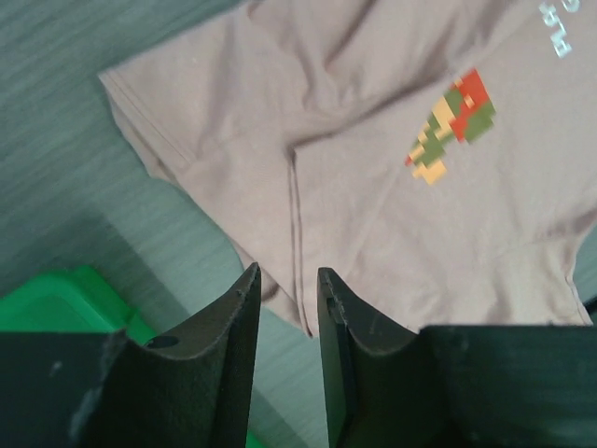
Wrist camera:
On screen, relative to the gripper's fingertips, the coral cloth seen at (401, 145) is higher.
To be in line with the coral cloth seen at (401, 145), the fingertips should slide 8.2 cm right.
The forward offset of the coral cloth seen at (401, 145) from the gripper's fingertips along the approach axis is 14.3 cm.
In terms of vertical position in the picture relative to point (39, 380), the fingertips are further up.
